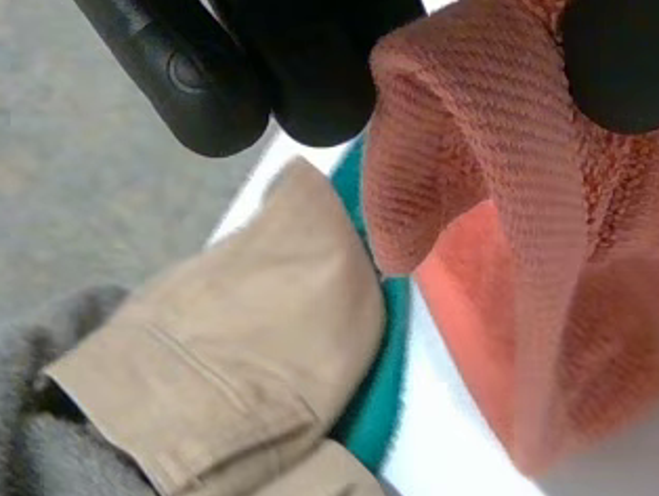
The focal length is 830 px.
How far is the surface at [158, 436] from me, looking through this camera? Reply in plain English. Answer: About 10.6 inches.
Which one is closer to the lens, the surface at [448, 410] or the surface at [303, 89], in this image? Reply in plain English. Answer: Looks like the surface at [303, 89].
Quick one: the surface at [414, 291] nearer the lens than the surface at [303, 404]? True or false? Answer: false
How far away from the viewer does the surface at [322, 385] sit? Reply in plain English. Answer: Maybe 11.5 inches.
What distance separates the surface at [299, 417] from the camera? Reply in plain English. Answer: It's about 11.0 inches away.
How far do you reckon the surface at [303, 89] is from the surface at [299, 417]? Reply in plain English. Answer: About 7.0 inches.
